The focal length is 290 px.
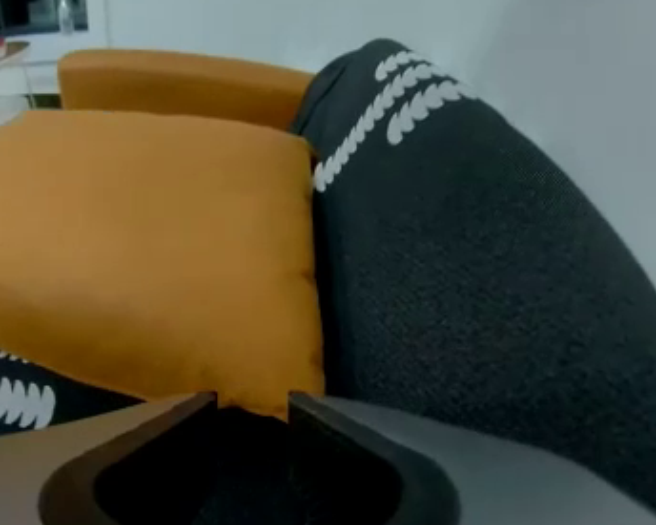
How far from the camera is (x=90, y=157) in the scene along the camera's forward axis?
0.718ft

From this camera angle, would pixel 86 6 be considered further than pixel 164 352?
Yes

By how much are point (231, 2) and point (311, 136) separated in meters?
0.98

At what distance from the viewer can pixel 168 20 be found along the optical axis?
844 millimetres

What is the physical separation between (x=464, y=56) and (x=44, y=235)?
0.47 metres

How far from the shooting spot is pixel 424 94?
27.6 cm

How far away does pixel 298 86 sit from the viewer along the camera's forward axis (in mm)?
473

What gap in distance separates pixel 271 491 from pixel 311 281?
189mm

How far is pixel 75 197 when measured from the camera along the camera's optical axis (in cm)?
19.2

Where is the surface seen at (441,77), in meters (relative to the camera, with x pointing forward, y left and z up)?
(0.280, -0.131, 0.192)

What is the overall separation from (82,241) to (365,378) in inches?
10.04

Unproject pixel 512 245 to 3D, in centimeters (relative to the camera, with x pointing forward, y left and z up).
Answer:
(17.6, -11.6, 1.0)

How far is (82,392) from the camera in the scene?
0.626 ft

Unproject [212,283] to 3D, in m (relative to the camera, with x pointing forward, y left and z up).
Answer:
(0.209, 0.088, -0.017)

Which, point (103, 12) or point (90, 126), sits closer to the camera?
point (90, 126)

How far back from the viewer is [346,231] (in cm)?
30.1

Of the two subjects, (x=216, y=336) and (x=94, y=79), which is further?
(x=94, y=79)

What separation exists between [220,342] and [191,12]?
1338 millimetres

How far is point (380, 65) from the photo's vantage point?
1.153 feet

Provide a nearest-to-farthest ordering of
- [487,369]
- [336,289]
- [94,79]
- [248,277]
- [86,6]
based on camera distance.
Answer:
1. [487,369]
2. [248,277]
3. [336,289]
4. [94,79]
5. [86,6]

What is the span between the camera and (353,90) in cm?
37.7

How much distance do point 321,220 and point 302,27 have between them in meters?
1.09

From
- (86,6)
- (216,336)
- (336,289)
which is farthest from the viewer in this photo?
(86,6)
